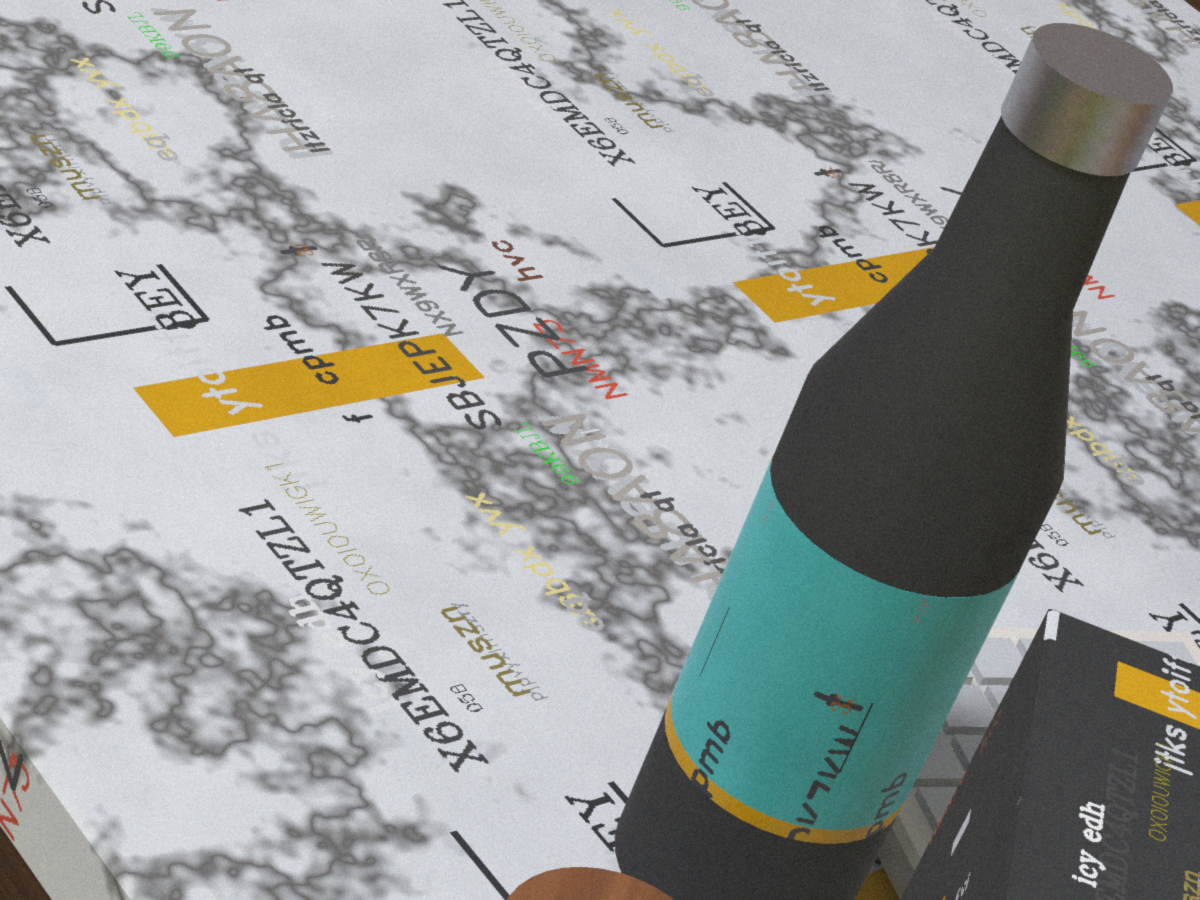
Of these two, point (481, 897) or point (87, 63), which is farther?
point (87, 63)

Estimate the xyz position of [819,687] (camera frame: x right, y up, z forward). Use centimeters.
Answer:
(4.8, -5.2, 63.7)

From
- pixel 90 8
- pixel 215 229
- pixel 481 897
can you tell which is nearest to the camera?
pixel 481 897

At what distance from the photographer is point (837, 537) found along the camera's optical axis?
61.9cm

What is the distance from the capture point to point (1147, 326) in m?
0.992

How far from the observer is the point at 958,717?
75.6 centimetres

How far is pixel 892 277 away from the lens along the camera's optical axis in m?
0.966

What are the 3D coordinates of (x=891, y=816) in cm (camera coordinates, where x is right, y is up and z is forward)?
(6.8, -8.5, 67.3)

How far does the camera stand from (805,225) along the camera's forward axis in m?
0.976

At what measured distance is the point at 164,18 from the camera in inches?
37.64

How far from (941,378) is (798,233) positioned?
1.226 ft

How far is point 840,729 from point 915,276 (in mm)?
104

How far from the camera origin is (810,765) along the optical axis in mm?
649

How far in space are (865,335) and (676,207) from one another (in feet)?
1.146

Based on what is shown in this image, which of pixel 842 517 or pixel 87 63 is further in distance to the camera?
pixel 87 63

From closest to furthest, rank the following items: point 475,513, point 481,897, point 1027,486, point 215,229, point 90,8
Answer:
1. point 1027,486
2. point 481,897
3. point 475,513
4. point 215,229
5. point 90,8

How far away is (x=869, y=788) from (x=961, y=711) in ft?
0.354

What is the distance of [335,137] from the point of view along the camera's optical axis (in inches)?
36.55

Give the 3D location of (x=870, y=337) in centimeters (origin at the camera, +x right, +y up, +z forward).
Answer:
(5.7, 2.4, 61.4)

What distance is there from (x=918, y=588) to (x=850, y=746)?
4.6cm

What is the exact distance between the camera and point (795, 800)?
65.5cm

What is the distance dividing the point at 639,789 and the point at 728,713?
47mm
